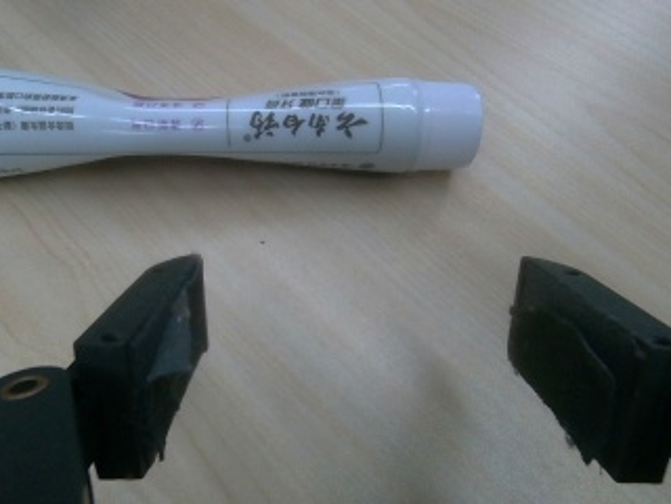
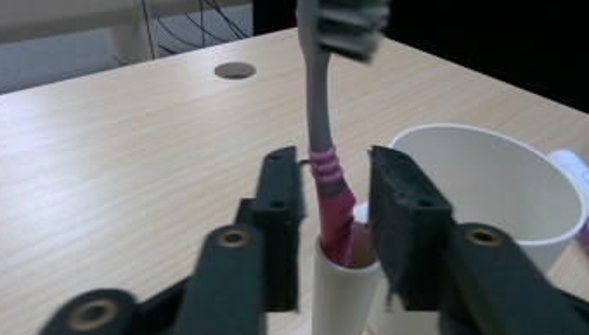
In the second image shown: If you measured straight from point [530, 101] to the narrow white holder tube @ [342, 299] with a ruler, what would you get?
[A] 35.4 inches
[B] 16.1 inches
B
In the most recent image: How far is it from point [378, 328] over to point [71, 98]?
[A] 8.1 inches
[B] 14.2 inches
B
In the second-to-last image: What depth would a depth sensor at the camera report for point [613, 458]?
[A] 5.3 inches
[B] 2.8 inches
B
